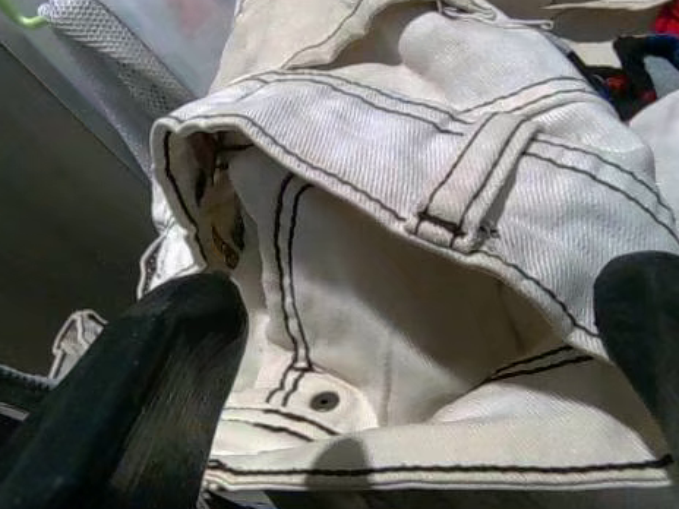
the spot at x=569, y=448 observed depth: 11.3cm.
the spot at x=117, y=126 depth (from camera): 41.1cm.
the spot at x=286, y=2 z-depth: 22.3cm.
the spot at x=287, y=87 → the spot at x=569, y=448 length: 10.7cm.
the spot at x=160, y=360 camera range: 7.5cm.
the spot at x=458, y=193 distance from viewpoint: 11.6cm.
